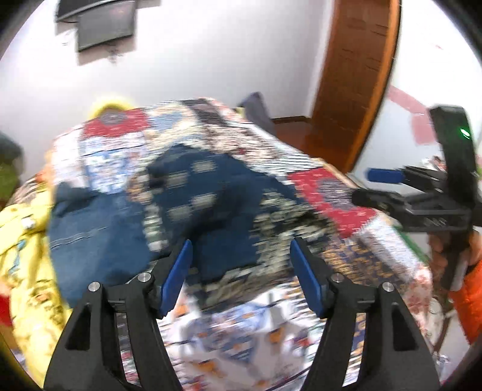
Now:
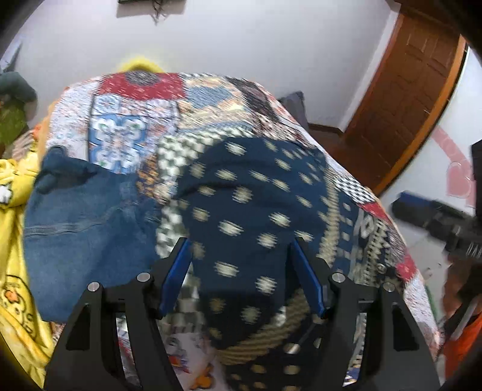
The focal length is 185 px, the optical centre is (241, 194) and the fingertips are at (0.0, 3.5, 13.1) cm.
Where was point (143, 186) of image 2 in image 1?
[131, 196]
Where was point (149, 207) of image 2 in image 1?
[136, 207]
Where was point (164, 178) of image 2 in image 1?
[144, 188]
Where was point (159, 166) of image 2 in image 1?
[139, 180]
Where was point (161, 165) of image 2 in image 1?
[140, 179]
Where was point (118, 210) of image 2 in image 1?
[116, 215]
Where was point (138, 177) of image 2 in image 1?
[127, 192]
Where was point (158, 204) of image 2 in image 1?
[142, 205]
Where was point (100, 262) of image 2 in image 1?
[108, 255]
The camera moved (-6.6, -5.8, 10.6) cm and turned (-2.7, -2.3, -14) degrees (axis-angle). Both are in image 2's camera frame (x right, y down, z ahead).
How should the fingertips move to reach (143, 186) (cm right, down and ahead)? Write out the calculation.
Match in image 1: (131, 196)
Lens distortion: too large to triangulate
Depth ≈ 27.6 cm
Right of the camera ≈ -16.2 cm
Down from the camera ≈ -1.3 cm
Offset = (right, down, depth) − fingertips = (-16.2, -1.3, 27.6) − (0.0, 3.5, 13.1) = (-16.2, -4.8, 14.5) cm
Between the fingers? no
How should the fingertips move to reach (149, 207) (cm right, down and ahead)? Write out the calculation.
Match in image 1: (136, 207)
Lens distortion: too large to triangulate
Depth ≈ 23.6 cm
Right of the camera ≈ -12.8 cm
Down from the camera ≈ 1.8 cm
Offset = (right, down, depth) − fingertips = (-12.8, 1.8, 23.6) − (0.0, 3.5, 13.1) = (-12.8, -1.7, 10.5) cm
Between the fingers? no
